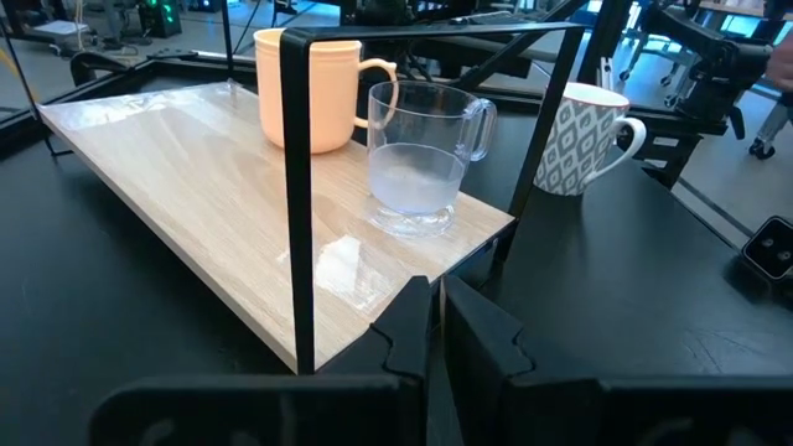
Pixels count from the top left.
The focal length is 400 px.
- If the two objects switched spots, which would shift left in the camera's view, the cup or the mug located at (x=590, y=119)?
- The mug
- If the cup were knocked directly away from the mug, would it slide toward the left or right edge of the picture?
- Left
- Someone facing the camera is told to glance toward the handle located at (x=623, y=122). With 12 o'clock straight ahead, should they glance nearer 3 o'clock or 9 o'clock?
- 9 o'clock
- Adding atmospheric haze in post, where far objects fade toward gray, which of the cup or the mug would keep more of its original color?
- The cup
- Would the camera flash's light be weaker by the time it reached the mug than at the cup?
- Yes
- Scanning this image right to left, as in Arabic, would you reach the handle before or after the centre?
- Before
